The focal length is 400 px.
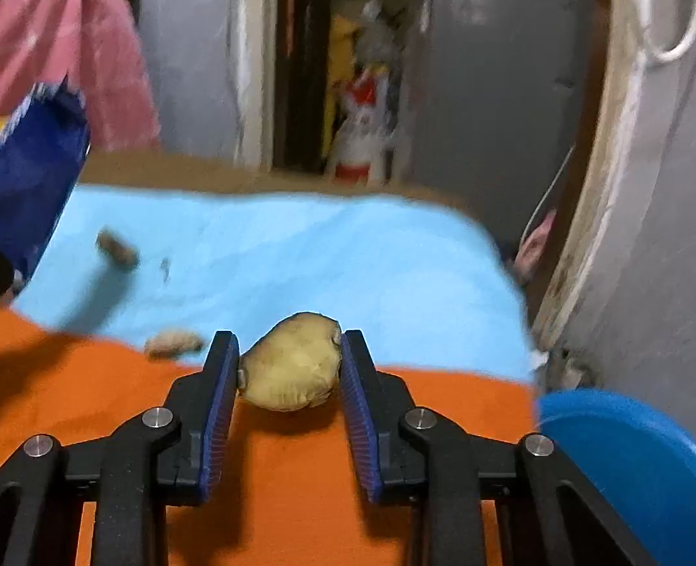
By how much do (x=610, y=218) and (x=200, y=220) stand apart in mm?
795

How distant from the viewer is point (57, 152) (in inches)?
5.21

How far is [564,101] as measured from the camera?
0.913 metres

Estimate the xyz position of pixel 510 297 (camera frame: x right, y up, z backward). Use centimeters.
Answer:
(8.2, -0.9, -18.9)

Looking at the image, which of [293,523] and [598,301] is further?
[598,301]

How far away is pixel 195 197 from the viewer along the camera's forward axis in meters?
0.274

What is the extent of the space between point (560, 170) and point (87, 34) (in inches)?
45.58

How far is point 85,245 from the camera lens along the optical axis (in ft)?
0.744

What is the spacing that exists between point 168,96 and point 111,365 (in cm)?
67.6

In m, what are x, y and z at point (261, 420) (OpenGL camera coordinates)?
(-0.028, -0.047, -0.129)

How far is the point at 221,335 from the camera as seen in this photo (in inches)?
4.34

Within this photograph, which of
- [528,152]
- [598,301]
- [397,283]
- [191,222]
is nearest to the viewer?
[397,283]

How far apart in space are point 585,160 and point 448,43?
45.0 centimetres

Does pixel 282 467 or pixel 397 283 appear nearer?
pixel 282 467

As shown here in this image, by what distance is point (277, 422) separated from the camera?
12.9 cm

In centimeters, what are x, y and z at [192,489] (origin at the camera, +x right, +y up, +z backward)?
(-2.6, -3.8, -6.1)

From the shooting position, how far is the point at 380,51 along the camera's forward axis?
142.2 cm

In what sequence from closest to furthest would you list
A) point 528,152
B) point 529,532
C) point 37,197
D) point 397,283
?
point 529,532, point 37,197, point 397,283, point 528,152

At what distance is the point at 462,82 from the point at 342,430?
1020 mm

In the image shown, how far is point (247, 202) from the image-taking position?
0.269m

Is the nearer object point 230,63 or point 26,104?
point 26,104

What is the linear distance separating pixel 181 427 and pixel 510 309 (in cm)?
15.6

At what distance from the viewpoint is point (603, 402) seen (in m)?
0.280
